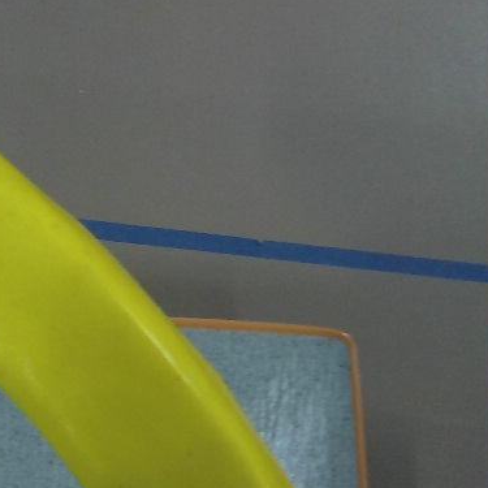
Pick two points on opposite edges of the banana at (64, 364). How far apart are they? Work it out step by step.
Actual size ≈ 3.6 cm
Edge pixels: (16, 403), (148, 298)
Size in pixels = √((148 − 16)² + (403 − 298)²) = 169 px
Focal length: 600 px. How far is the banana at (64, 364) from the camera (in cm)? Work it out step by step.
Distance = focal length × actual size ÷ size in pixels = 600 × 3.6 ÷ 169 = 12.8 cm
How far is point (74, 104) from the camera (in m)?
0.33
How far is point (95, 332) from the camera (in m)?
0.12
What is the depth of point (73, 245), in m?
0.12
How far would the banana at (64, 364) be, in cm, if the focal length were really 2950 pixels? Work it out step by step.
Distance = focal length × actual size ÷ size in pixels = 2950 × 3.6 ÷ 169 = 62.8 cm
